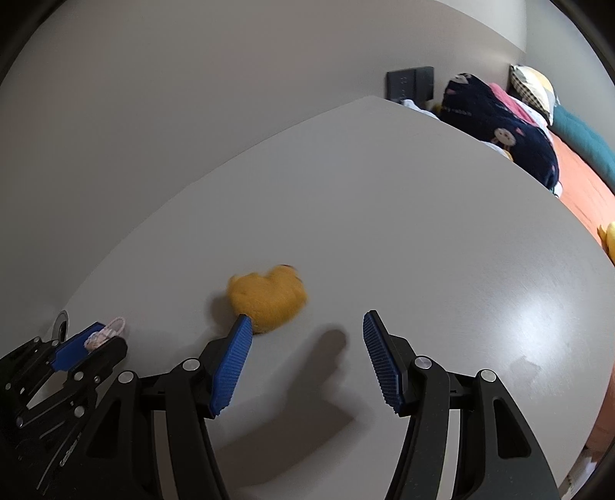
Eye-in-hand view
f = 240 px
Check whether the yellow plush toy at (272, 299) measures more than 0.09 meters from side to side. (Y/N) N
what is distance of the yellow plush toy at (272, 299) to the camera I'd say 133 millimeters.
